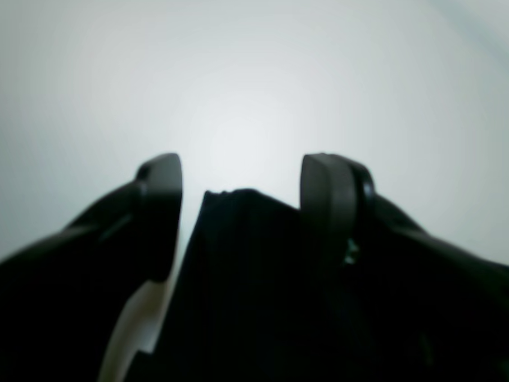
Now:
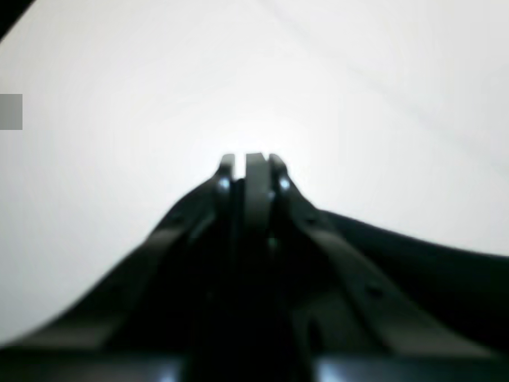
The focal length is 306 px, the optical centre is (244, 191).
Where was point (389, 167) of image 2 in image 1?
[448, 150]
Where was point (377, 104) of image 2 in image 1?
[436, 48]
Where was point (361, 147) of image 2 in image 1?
[409, 115]
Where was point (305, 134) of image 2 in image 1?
[325, 87]
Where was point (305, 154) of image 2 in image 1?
[323, 120]
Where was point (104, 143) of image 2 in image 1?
[1, 81]
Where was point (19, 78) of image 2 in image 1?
out of view
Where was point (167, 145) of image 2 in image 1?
[104, 92]
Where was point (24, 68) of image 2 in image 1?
out of view
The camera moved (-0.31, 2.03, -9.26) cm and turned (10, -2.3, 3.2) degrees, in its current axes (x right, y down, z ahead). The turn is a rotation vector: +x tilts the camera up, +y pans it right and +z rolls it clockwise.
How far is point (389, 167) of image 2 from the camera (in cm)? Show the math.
Same point in image 1: (448, 150)
Lens distortion: small
Corrected for the turn = (448, 150) rotated by (-10, 2.3, -3.2) degrees = (463, 191)
Shift in x = 463 - 389 = 74 px
Pixels from centre = 463 - 244 = 219 px
Depth = (focal length * move right - pixels from centre * move ahead) / shift = (306 * (-0.31) - 219 * (-9.26)) / 74 = (-94.86 - (-2027.94)) / 74 = 1933.08 / 74 = 26.1 cm
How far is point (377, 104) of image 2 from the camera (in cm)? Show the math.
Same point in image 1: (436, 48)
Lens distortion: small
Corrected for the turn = (436, 48) rotated by (-10, 2.3, -3.2) degrees = (434, 96)
Shift in x = 434 - 377 = 57 px
Pixels from centre = 434 - 244 = 190 px
Depth = (focal length * move right - pixels from centre * move ahead) / shift = (306 * (-0.31) - 190 * (-9.26)) / 57 = (-94.86 - (-1759.4)) / 57 = 1664.54 / 57 = 29.2 cm
